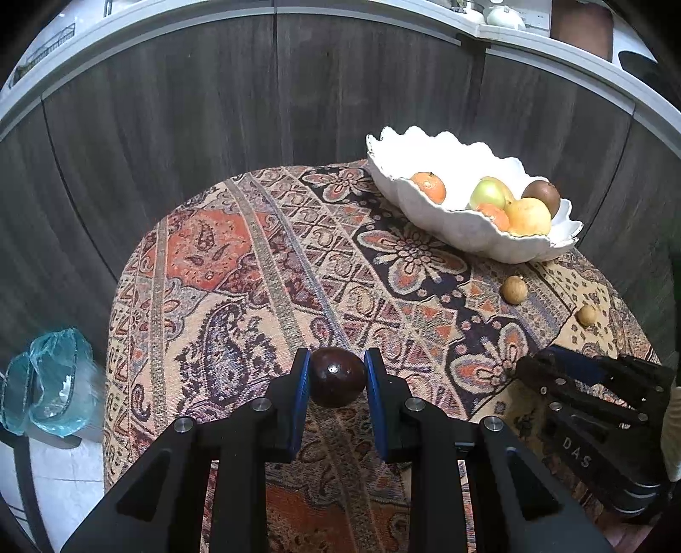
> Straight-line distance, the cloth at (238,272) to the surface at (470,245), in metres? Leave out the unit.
0.202
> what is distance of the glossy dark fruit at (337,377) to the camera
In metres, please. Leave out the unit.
0.103
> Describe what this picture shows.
A black gripper with blue-edged fingers is at a shiny dark brown ball on a patterned cloth, with a scalloped white bowl of fruit, two small tan round items and a second gripper nearby.
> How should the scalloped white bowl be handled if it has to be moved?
Keep it level and support it from both sides so the contents don't roll out.
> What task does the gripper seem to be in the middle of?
Picking up a dark round object
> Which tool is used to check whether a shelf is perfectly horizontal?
A spirit level
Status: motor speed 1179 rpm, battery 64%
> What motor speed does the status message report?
1179 rpm
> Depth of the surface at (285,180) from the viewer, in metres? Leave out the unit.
0.332
